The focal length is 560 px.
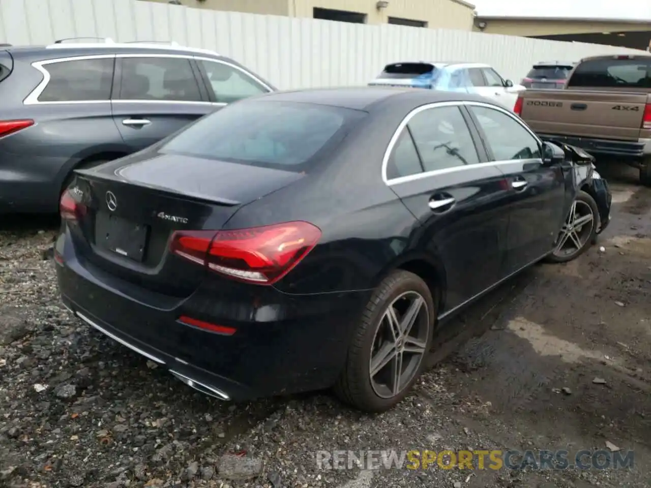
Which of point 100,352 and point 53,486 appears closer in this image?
point 53,486

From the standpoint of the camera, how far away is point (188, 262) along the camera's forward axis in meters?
2.32

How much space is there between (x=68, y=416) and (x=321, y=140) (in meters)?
1.88

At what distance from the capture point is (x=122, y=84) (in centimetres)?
538

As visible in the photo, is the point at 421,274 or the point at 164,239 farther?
the point at 421,274

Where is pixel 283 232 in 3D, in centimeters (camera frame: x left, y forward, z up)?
(17, 230, 5)

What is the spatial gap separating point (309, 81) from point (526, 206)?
8.33 meters

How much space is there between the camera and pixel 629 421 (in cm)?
298

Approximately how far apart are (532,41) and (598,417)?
69.8 ft

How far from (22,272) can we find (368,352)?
3166 mm

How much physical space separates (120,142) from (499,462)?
4257 millimetres

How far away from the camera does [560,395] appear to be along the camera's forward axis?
3186 mm

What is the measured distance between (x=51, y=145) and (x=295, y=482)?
12.3 feet

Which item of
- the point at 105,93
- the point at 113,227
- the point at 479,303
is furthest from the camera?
the point at 105,93

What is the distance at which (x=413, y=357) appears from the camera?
3.09m

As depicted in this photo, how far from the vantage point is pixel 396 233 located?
2709mm

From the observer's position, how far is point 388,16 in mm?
21312

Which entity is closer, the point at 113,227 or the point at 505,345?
the point at 113,227

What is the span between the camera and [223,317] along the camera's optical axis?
2.27 meters

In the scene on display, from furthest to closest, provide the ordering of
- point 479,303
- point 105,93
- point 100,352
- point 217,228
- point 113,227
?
point 105,93, point 479,303, point 100,352, point 113,227, point 217,228

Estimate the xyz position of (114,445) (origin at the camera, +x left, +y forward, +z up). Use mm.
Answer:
(992, 2619, -949)

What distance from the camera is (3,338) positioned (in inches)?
136

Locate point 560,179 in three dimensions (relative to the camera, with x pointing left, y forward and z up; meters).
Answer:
(-1.88, 4.45, 0.52)
